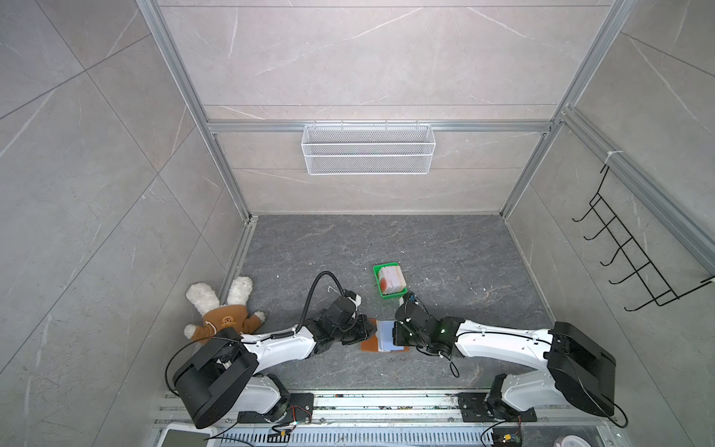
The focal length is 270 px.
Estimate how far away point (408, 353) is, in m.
0.84
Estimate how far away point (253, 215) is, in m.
1.27
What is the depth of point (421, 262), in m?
1.07
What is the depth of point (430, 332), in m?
0.65
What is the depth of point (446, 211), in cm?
126.9
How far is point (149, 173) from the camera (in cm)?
71.7
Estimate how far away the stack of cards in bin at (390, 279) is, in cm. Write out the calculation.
Real size ≈ 9.6 cm
Opposite edges: (378, 285), (402, 273)
Apparent size = √((402 - 378)² + (285 - 273)²) = 27 px
Depth = focal length × real size / apparent size = 270 × 9.6 / 27 = 96.0 cm
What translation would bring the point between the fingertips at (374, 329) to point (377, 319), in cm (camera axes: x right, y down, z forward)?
1.1, -1.2, 5.7
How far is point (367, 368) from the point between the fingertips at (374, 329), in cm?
11.6
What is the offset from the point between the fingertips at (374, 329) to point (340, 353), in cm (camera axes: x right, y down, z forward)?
-10.7, 7.6, -0.3
